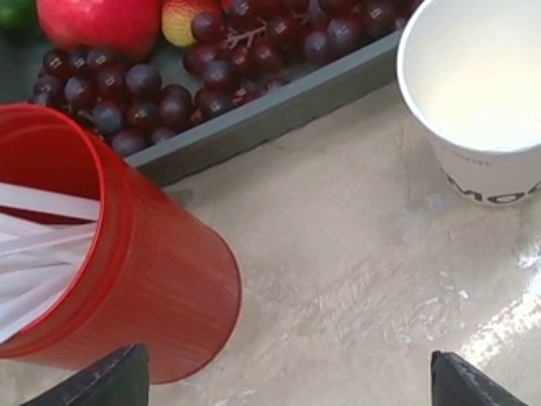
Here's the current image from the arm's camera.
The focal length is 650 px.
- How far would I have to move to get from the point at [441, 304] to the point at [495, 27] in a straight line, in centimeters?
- Around 14.7 centimeters, point to point.
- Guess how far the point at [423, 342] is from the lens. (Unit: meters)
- 0.345 meters or so.
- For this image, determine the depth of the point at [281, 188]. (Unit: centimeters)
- I'd say 40.4 centimeters.
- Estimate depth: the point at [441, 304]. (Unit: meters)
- Looks like 0.349 meters.
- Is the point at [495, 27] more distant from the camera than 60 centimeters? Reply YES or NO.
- NO.
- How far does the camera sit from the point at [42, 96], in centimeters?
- Looks like 41.9 centimeters.
